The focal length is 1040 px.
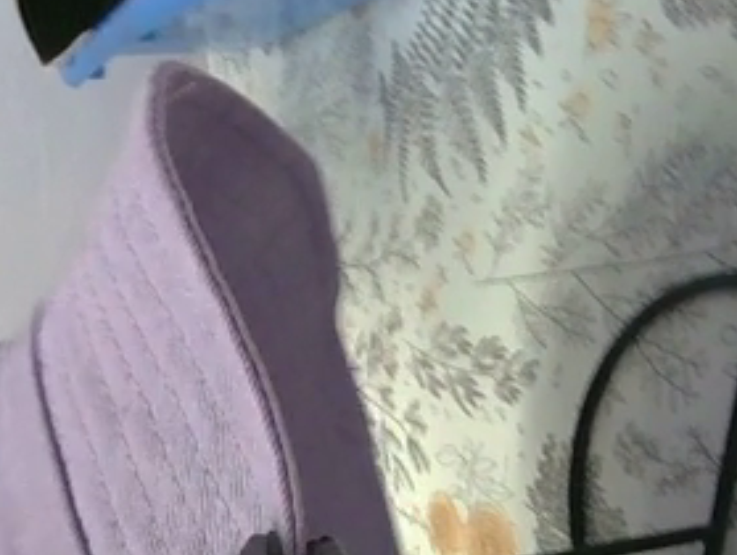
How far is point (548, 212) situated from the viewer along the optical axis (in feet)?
1.270

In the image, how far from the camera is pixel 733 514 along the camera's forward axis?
0.295 metres

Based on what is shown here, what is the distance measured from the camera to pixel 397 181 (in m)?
0.505

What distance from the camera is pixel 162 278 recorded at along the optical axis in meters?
0.192

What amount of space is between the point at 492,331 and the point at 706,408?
124 millimetres

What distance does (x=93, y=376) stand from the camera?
201 millimetres

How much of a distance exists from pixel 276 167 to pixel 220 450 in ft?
0.228

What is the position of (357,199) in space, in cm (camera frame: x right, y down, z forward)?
(-0.6, -3.9, 54.9)

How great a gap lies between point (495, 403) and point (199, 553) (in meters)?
0.258

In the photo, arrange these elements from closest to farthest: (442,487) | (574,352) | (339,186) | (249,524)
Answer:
1. (249,524)
2. (574,352)
3. (442,487)
4. (339,186)

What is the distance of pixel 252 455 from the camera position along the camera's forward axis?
0.166 meters

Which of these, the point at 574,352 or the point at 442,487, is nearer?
the point at 574,352

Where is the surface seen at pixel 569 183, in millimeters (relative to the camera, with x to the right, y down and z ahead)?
(70, -32, 376)

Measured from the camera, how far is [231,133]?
214mm

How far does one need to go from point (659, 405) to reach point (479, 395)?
11.0cm

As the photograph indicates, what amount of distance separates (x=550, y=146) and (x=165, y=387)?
0.771 feet

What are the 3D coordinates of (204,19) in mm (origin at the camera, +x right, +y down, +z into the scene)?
(-77, -119, 498)

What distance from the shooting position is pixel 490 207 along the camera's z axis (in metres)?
0.425

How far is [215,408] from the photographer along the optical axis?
0.176m

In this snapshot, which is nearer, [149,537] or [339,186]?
[149,537]

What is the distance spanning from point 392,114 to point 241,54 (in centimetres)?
26.0

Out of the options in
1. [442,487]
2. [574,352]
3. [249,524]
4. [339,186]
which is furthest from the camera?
[339,186]

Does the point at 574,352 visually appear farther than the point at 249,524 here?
Yes
